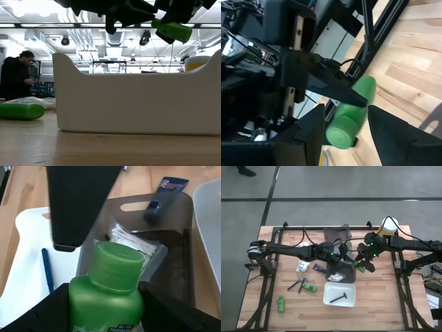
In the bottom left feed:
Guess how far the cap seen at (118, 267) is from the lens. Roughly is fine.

8 centimetres.

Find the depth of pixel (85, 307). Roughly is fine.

8 centimetres.

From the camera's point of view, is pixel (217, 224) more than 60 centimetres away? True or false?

False.

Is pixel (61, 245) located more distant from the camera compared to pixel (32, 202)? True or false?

False.

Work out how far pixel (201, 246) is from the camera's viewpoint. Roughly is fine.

27 centimetres.

